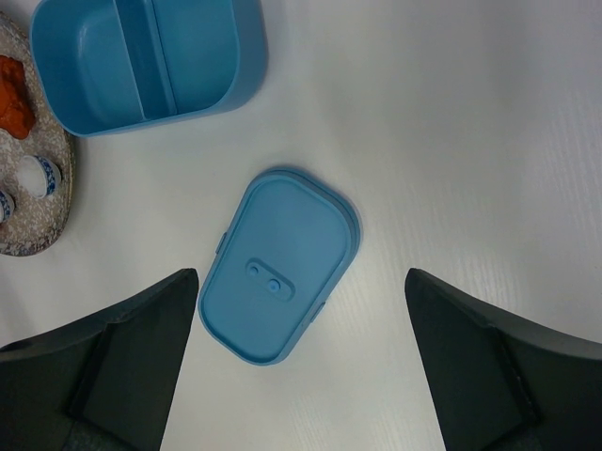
Prompt: Sweeping sideways from the photo's centre, which direction gets you to the edge without ever passing the round speckled grey plate at pixel (36, 223), left or right?
Response: right

Prompt: If the round speckled grey plate at pixel (36, 223) were pushed a little toward the right edge of the frame, would it get farther from the centre?
Response: no

